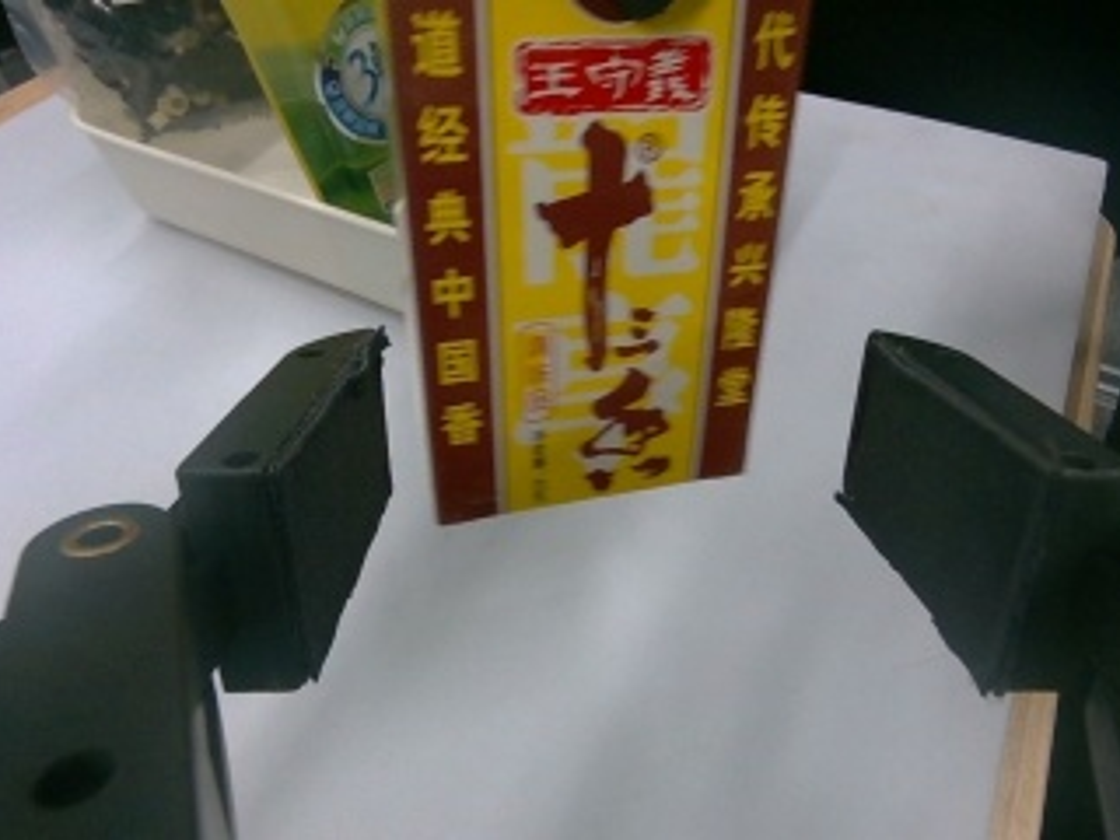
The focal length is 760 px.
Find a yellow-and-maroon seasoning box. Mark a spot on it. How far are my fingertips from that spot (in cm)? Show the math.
Where the fingertips would meet: at (604, 387), depth ≈ 10.8 cm
Yellow-and-maroon seasoning box: at (593, 127), depth ≈ 10.6 cm
Ahead = object depth - fingertip depth = 10.6 - 10.8 = -0.2 cm
Right of the fingertips ≈ -0.2 cm
Down from the fingertips ≈ -3.6 cm
Total distance = √(ahead² + right² + down²) = √((-0.2)² + (-0.2)² + (-3.6)²) = 3.6 cm
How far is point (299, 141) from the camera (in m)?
0.234
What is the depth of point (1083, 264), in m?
0.294
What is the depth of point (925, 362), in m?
0.080
